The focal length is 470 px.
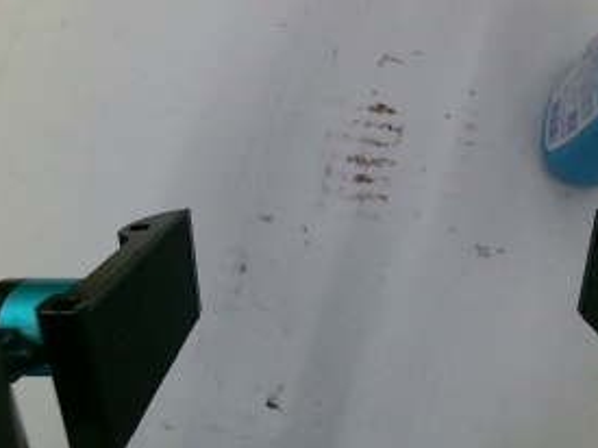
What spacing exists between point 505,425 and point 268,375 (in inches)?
5.12

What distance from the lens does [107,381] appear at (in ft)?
0.244

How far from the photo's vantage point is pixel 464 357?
0.818 ft

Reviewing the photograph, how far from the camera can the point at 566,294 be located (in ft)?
0.816

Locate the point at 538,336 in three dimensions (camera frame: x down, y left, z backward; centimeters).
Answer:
(6.2, -13.1, -24.7)

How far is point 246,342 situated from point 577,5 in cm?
28.8

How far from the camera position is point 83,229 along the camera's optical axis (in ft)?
0.948

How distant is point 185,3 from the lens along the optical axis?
310mm

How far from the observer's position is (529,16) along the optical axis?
28.1 centimetres

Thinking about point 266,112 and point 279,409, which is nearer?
point 279,409

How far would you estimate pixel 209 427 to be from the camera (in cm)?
25.9

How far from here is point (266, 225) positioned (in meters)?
0.276

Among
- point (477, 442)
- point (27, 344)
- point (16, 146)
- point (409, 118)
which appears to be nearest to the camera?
point (27, 344)

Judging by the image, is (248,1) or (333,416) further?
(248,1)

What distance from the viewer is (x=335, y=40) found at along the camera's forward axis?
293mm

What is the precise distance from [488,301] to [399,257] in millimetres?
55

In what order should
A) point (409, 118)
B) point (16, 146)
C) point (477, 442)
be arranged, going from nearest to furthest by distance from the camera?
1. point (477, 442)
2. point (409, 118)
3. point (16, 146)

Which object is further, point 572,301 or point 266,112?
point 266,112

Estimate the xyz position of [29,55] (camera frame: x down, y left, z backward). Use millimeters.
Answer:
(-106, 169, -315)

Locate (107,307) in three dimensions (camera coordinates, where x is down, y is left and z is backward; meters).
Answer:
(0.013, 0.029, -0.075)

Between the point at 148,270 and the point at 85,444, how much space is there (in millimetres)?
29

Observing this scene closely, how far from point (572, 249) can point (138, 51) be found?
11.36 inches
